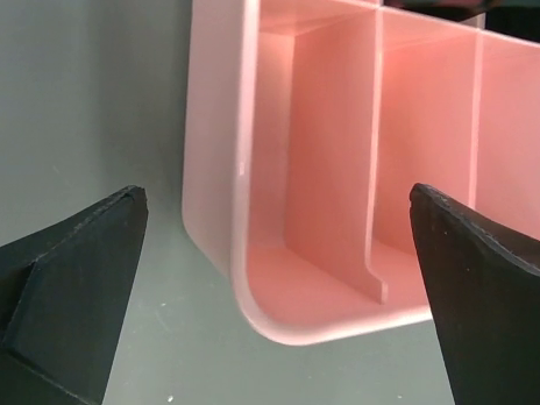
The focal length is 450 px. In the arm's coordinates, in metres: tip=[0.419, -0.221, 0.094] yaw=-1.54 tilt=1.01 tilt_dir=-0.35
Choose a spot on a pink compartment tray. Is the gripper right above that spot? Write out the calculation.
Pink compartment tray: at (333, 99)
Going straight down, the gripper lands at: (195, 188)
Gap right in the image ≈ 0.049 m
Gap up in the image ≈ 0.042 m
Image right, in the arm's axes = (cos(yaw), sin(yaw)) = (cos(-1.54), sin(-1.54)) = (0.031, -1.000)
Image up, in the arm's axes = (-sin(yaw), cos(yaw)) = (1.000, 0.031)
Move = gap right × image right + gap up × image up = 0.049 × (0.031, -1.000) + 0.042 × (1.000, 0.031) = (0.044, -0.048) m
Goal = tip + move = (0.419, -0.221) + (0.044, -0.048) = (0.463, -0.269) m
Length of the move = √(0.044² + (-0.048)²) = 0.065 m
Lined up (within 0.02 m)? 0.065 ≥ 0.02, so no
